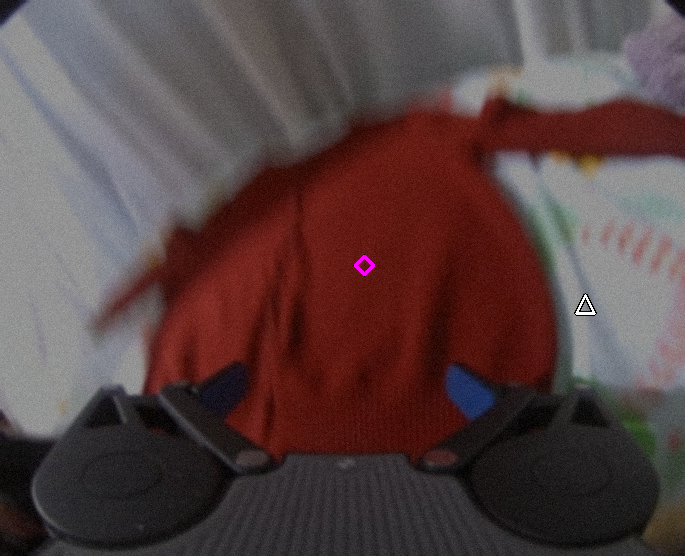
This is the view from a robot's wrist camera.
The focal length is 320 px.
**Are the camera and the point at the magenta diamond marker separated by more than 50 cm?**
no

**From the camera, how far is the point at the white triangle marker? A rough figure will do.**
about 18 cm

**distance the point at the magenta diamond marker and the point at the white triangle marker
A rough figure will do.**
about 19 cm

